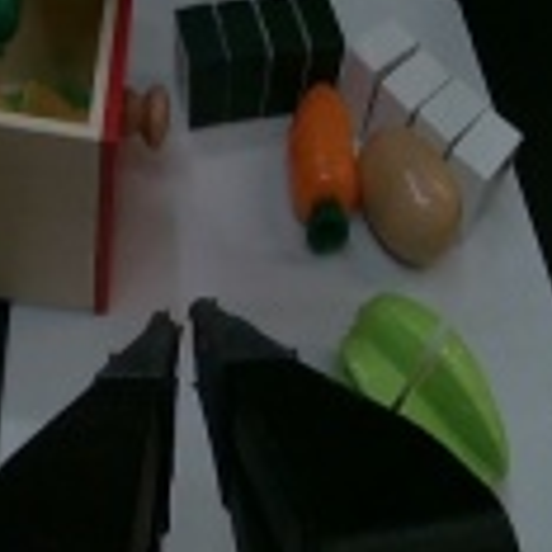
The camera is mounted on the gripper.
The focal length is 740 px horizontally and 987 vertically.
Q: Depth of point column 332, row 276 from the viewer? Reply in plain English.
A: The z-distance from the camera to point column 332, row 276 is 38.3 cm.
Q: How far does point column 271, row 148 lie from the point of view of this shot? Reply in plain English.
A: From where the picture was taken, point column 271, row 148 is about 41.8 cm away.
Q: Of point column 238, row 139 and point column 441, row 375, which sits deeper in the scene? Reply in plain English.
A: Measured from the camera, the farther of point column 238, row 139 and point column 441, row 375 is point column 238, row 139.
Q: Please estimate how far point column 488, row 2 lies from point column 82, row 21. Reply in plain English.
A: Point column 82, row 21 lies at a distance from point column 488, row 2 of about 28.5 cm.
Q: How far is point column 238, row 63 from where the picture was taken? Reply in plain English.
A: Point column 238, row 63 has a depth from the camera of 39.3 cm.
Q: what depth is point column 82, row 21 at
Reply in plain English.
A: As far as I can tell, point column 82, row 21 is 36.8 cm from the camera.
